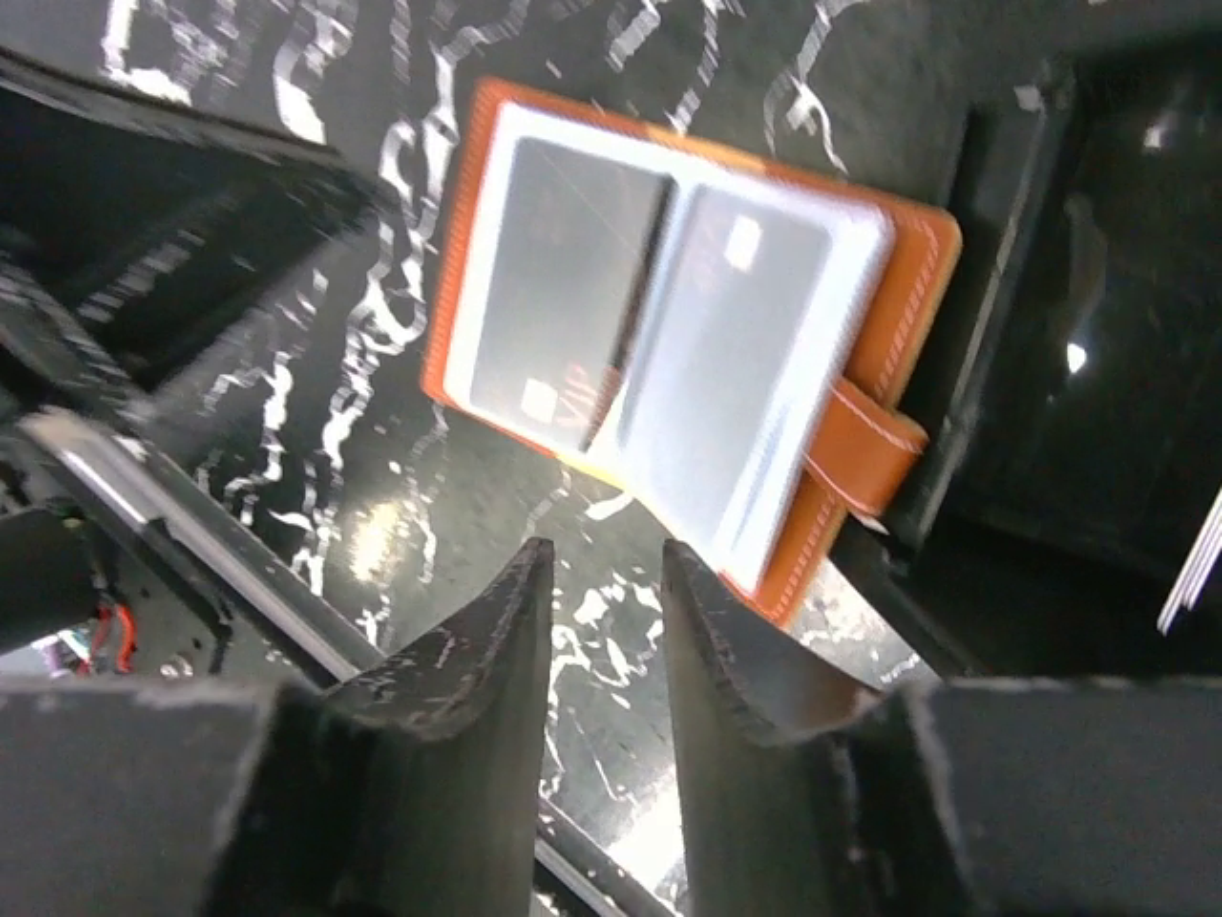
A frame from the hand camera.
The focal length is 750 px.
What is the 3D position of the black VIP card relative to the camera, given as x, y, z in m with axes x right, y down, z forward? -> (-0.014, -0.059, 0.221)
